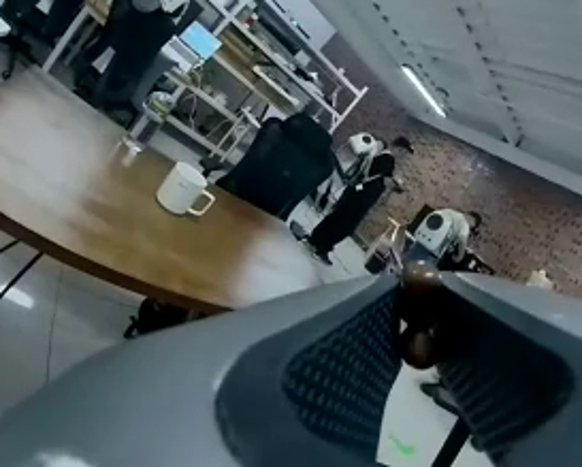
[request] Depth reading at the point at (410, 340)? Give it in centimeters. A rough figure will do.
[reply] The point at (410, 340) lies at roughly 11 centimeters from the camera.
[request] Depth to the spoon @ (414, 314), please. Give it in centimeters. A rough figure will do.
[reply] The distance between the camera and the spoon @ (414, 314) comes out to 10 centimeters.
[request] Kindly provide the distance between the point at (410, 340) and the spoon @ (414, 314). Give it in centimeters. A rough figure will do.
[reply] Straight-line distance, the point at (410, 340) to the spoon @ (414, 314): 1 centimeter.
